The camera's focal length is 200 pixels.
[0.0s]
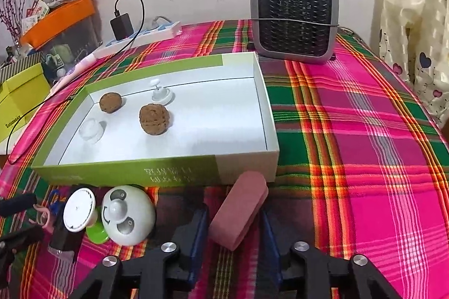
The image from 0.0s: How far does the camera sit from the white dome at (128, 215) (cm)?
11.5 cm
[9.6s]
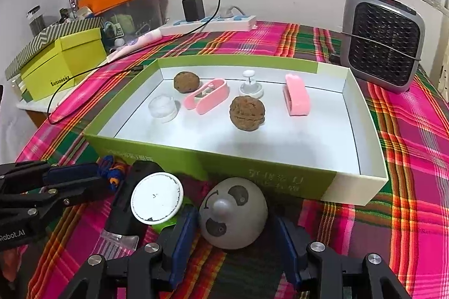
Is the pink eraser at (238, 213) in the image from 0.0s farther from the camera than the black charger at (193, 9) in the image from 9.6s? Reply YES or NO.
NO
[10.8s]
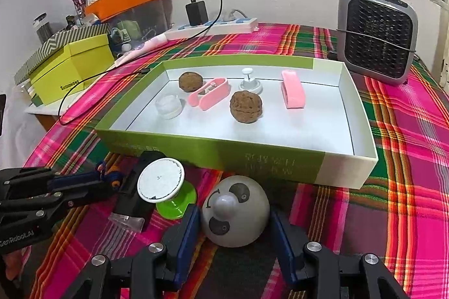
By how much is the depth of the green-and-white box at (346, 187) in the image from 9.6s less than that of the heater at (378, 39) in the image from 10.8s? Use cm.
6.1 cm
